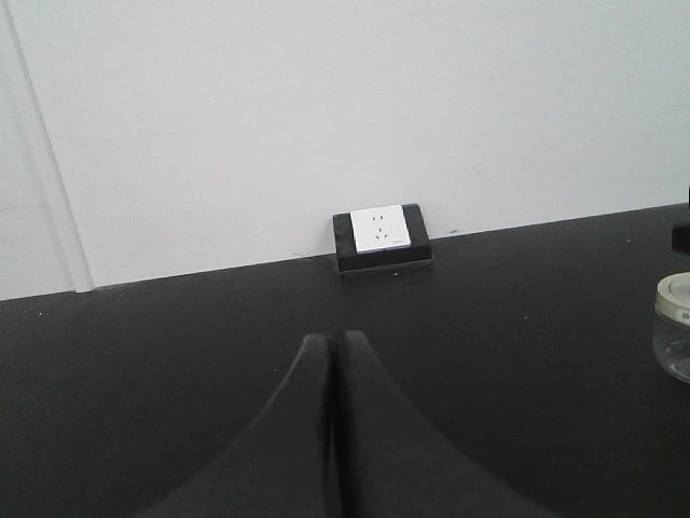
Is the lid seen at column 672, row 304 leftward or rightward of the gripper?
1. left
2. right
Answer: 2
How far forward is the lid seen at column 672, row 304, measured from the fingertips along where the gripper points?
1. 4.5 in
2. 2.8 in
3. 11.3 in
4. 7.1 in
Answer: 3
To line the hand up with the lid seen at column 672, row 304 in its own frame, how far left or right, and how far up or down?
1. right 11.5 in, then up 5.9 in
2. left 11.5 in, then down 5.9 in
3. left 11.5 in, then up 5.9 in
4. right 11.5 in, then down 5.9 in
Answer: 4
